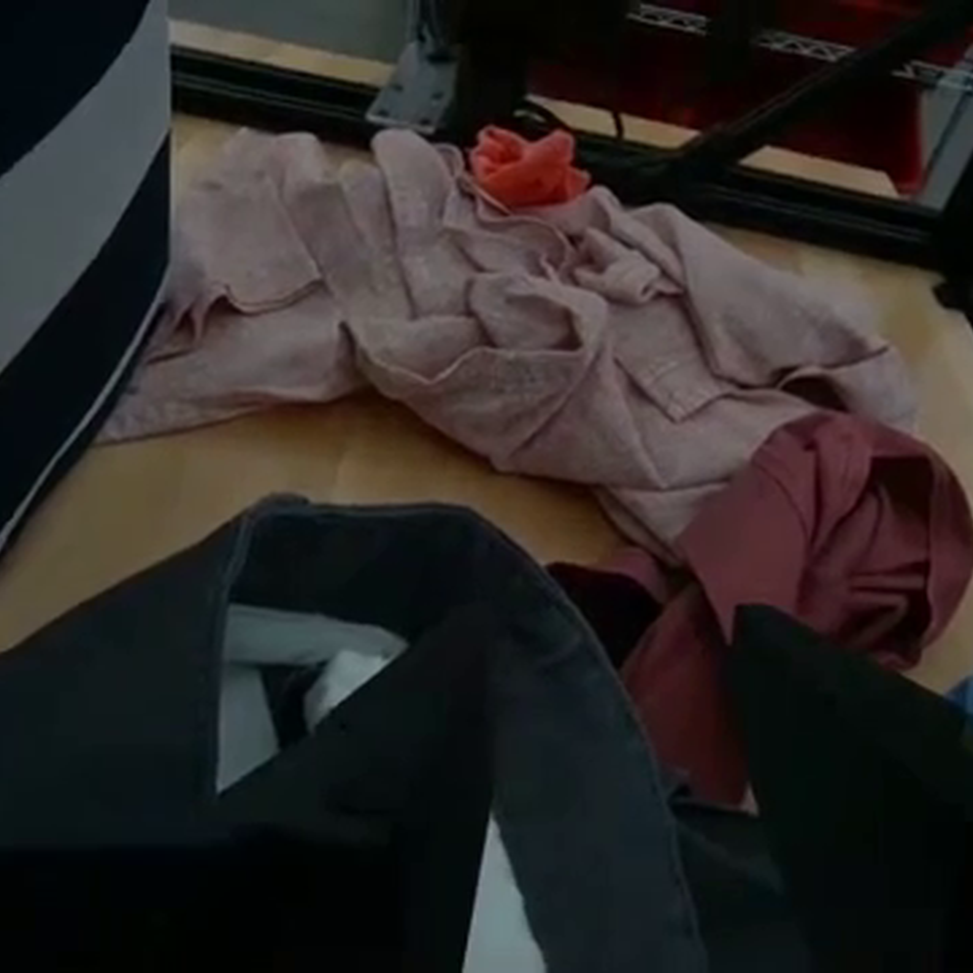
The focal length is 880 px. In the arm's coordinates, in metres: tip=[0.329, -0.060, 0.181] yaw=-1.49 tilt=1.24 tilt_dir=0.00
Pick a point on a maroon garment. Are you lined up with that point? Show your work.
Maroon garment: at (836, 536)
Spot straight below the gripper: (493, 946)
Gap right in the image: about 0.134 m
Gap up in the image: about 0.180 m
Image right, in the arm's axes = (cos(yaw), sin(yaw)) = (cos(-1.49), sin(-1.49)) = (0.081, -0.997)
Image up, in the arm's axes = (-sin(yaw), cos(yaw)) = (0.997, 0.081)
Move = gap right * image right + gap up * image up = 0.134 * (0.081, -0.997) + 0.180 * (0.997, 0.081) = (0.190, -0.119) m
New position = tip + move = (0.329, -0.060) + (0.190, -0.119) = (0.519, -0.179) m
Distance to move = sqrt(0.190^2 + (-0.119)^2) = 0.224 m
Lined up (within 0.02 m)? 0.224 >= 0.02, so no
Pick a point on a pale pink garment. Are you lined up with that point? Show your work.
Pale pink garment: at (577, 333)
Spot straight below the gripper: (493, 946)
Gap right in the image: about 0.027 m
Gap up in the image: about 0.262 m
Image right, in the arm's axes = (cos(yaw), sin(yaw)) = (cos(-1.49), sin(-1.49)) = (0.081, -0.997)
Image up, in the arm's axes = (-sin(yaw), cos(yaw)) = (0.997, 0.081)
Move = gap right * image right + gap up * image up = 0.027 * (0.081, -0.997) + 0.262 * (0.997, 0.081) = (0.263, -0.006) m
New position = tip + move = (0.329, -0.060) + (0.263, -0.006) = (0.592, -0.066) m
Distance to move = sqrt(0.263^2 + (-0.006)^2) = 0.263 m
Lined up (within 0.02 m)? 0.263 >= 0.02, so no
